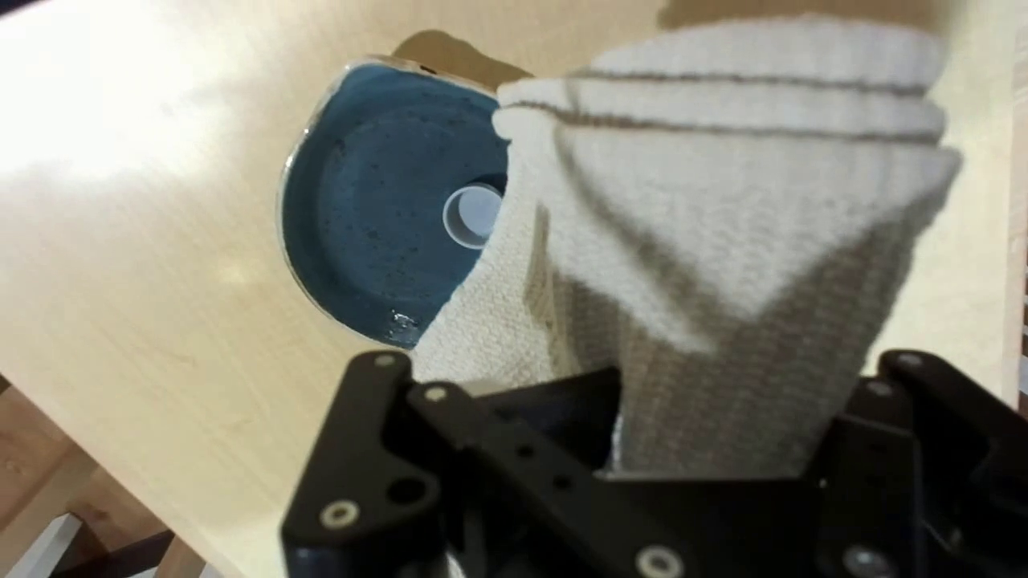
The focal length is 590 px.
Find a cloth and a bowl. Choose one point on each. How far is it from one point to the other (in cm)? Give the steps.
Cloth: pixel (722, 201), depth ≈ 12.3 cm
Bowl: pixel (385, 209), depth ≈ 38.9 cm
Difference across the image ≈ 13.4 cm
Depth difference = 38.9 − 12.3 = 26.6 cm
Distance = √(difference across the image² + depth difference²) = √(13.4² + 26.6²) = 29.8 cm
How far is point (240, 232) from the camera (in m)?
0.391
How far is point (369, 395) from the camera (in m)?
0.114
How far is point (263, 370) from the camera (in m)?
0.445
